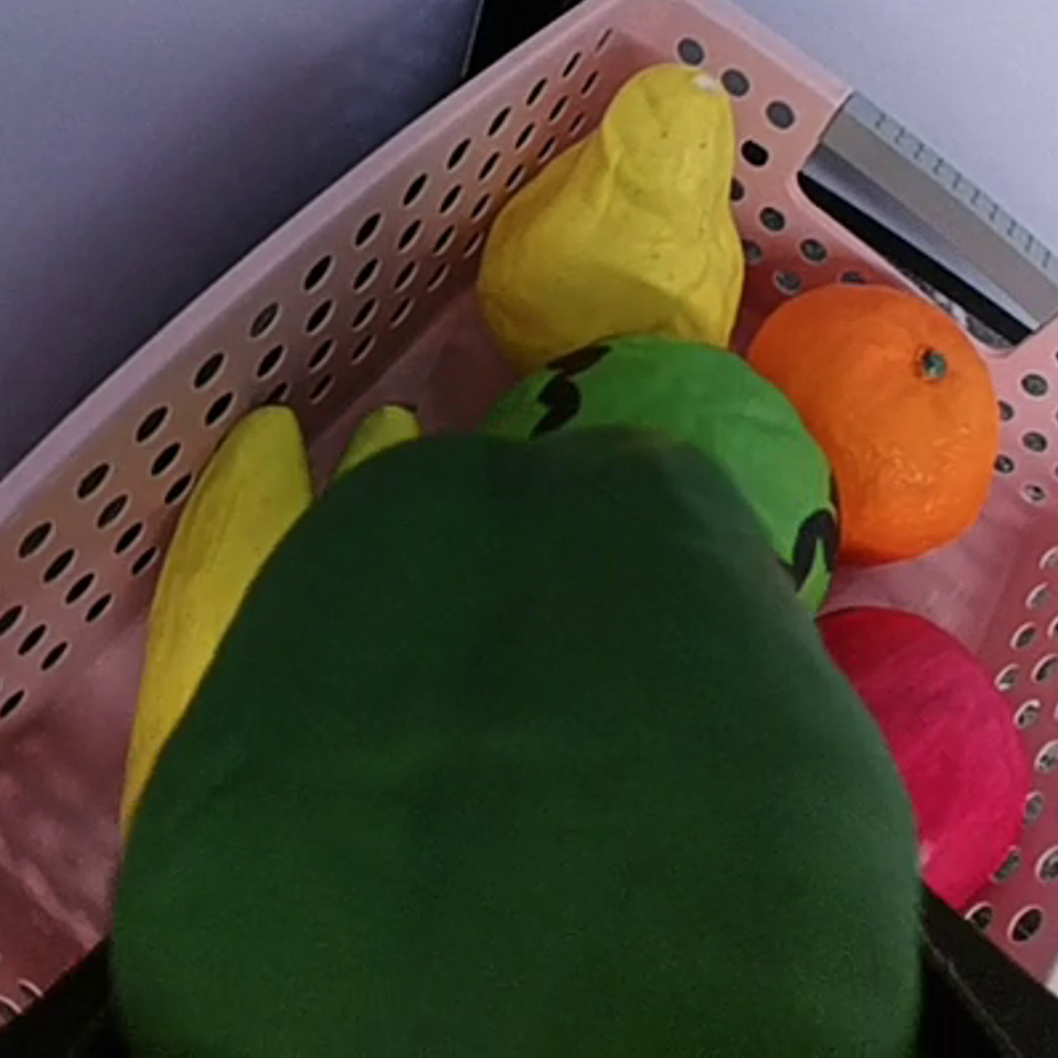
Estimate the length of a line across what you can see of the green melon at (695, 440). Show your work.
Physical size ≈ 6.5 cm
Edges: (553, 362), (837, 519)
Apparent size = √((837 − 553)² + (519 − 362)²) = 325 px
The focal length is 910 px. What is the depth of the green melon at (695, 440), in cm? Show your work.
Distance from the camera = focal length × physical size / apparent size = 910 × 6.5 / 325 = 18.2 cm
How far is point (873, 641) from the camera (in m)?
0.179
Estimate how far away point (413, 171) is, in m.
0.184
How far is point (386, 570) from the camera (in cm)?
8.9
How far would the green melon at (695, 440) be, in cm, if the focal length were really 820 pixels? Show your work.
Distance from the camera = focal length × physical size / apparent size = 820 × 6.5 / 325 = 16.4 cm
